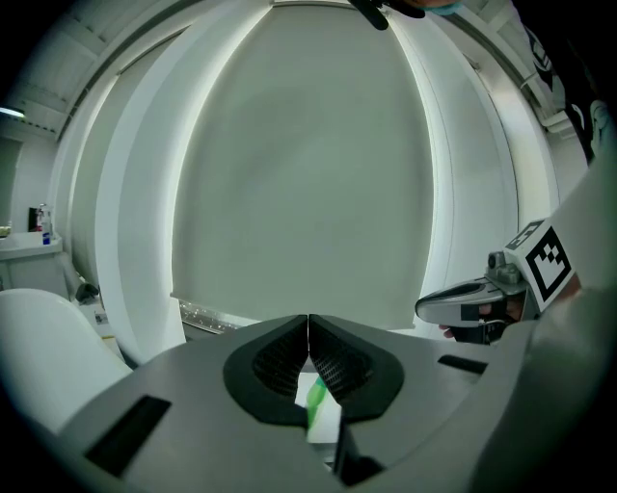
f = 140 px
[INFO] the point at [294, 274] depth value: 14 inches
[INFO] distance camera to the point at [190, 159]: 13 inches
[INFO] depth to the point at [336, 267]: 14 inches
